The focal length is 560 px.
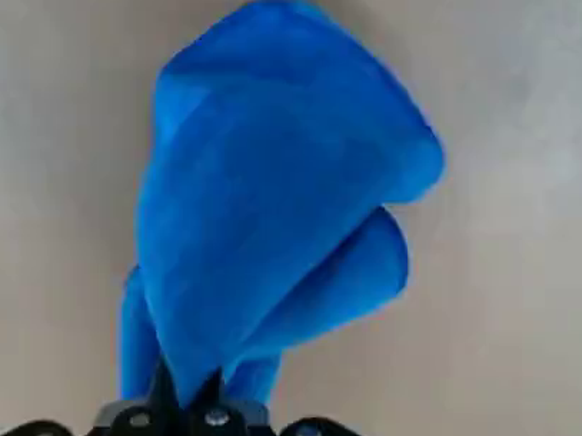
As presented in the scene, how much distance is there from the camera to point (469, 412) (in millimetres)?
346

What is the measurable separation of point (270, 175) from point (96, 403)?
24.4 cm

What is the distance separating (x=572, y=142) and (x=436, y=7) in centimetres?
9.2

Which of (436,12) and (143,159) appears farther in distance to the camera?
(143,159)

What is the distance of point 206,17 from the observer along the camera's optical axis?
0.757 ft

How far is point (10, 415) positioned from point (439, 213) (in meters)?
0.284

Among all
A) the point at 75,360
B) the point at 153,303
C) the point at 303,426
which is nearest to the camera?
the point at 303,426

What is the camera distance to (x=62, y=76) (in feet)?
0.785

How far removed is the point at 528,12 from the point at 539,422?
23.9cm

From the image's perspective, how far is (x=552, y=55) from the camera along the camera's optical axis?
0.247 meters

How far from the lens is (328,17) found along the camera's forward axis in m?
0.214

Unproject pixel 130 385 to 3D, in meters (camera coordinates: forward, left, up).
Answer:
(0.155, 0.045, -0.047)

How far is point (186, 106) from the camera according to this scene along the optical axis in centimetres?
17.3

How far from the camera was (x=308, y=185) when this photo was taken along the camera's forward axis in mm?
161

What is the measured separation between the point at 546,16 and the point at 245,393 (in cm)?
19.6

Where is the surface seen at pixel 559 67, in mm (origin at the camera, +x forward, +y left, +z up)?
(250, -116, 66)

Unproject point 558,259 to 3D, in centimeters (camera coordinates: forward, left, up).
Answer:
(29.8, -13.3, -2.0)

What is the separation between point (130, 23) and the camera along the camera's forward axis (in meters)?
0.230

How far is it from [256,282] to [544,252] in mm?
202

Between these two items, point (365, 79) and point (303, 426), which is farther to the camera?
point (365, 79)

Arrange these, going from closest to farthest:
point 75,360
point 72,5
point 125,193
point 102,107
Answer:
point 72,5, point 102,107, point 125,193, point 75,360

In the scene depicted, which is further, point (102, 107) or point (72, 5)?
point (102, 107)

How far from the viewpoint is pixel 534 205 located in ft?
0.925
